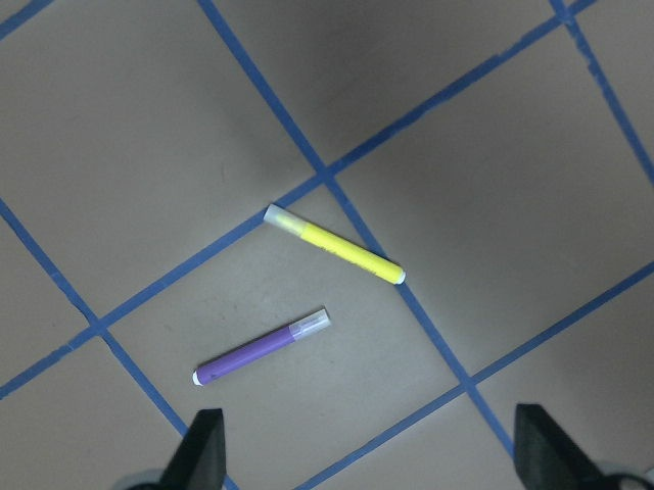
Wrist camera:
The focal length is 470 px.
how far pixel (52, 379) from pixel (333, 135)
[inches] 13.1 in
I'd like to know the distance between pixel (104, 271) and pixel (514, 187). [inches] 14.3 in
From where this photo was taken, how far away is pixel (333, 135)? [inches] 15.7 in
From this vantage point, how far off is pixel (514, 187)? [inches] 16.3 in
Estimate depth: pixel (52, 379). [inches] 16.8 in
